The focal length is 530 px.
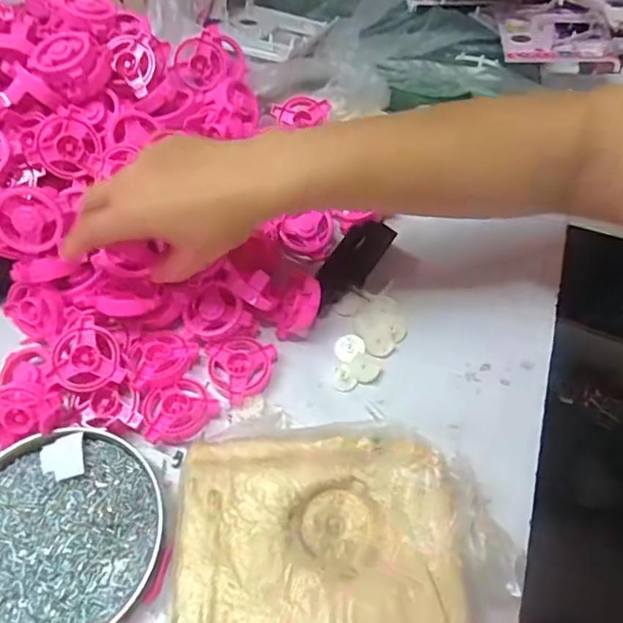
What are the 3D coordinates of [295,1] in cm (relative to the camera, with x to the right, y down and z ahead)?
(-2.0, -39.0, 66.7)

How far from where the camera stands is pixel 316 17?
0.637 meters

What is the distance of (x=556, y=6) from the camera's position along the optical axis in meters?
0.613

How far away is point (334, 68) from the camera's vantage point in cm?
54.1

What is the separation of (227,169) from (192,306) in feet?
0.452

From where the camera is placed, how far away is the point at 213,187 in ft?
1.034

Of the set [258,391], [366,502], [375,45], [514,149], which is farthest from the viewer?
[375,45]

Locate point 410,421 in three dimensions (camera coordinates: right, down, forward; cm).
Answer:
(7.5, 8.4, 40.3)

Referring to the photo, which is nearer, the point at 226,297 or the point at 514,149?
the point at 514,149

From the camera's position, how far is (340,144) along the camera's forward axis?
313 mm

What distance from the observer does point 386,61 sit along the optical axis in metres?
0.605

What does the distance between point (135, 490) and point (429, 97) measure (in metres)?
0.493

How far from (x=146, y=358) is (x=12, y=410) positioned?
0.313 ft

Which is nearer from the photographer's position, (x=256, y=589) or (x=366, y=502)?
(x=256, y=589)

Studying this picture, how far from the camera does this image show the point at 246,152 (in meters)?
0.315

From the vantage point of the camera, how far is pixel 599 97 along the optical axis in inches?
12.70

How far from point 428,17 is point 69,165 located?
456 mm

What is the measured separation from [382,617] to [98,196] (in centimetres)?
31.7

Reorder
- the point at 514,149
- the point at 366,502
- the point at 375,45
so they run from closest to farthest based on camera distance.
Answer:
the point at 514,149, the point at 366,502, the point at 375,45

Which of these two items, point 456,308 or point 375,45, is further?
point 375,45

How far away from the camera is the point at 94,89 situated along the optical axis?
1.451 ft

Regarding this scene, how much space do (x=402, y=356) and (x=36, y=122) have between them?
0.354 meters

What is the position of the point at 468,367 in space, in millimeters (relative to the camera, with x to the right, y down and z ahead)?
(127, 45, 428)
